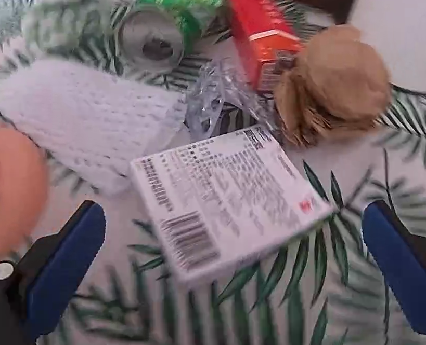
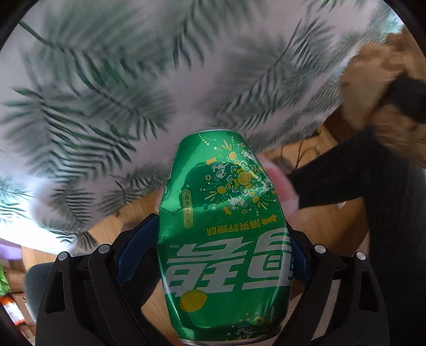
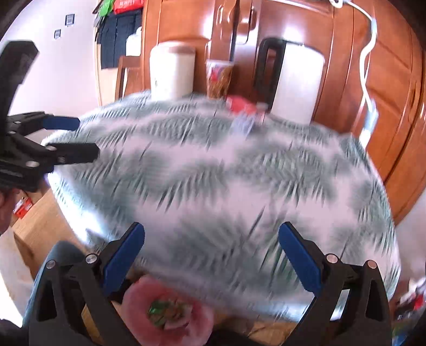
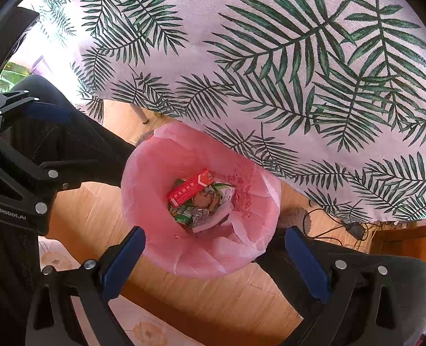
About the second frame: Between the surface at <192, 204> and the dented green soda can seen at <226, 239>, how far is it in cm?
3.1cm
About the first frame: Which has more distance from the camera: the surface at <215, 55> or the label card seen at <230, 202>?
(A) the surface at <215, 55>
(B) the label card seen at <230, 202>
(A)
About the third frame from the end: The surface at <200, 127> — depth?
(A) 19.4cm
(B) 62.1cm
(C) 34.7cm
(A)
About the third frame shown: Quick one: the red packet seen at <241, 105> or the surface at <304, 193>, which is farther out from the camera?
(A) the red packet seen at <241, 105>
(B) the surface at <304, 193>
(A)
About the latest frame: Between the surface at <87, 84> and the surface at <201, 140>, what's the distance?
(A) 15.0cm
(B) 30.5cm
(B)
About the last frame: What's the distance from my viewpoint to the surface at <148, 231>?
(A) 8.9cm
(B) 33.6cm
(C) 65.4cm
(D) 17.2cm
(B)
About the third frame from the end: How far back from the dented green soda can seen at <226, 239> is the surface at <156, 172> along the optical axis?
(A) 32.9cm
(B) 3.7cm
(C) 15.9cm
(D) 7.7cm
(C)
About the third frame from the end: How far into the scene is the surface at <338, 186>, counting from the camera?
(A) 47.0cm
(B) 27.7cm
(B)
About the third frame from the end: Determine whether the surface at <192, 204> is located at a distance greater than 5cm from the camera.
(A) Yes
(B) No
(A)
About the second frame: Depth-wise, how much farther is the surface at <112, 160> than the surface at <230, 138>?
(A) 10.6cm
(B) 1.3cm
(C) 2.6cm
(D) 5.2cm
(D)
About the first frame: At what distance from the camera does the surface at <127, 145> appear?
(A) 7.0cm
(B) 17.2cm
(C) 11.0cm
(B)
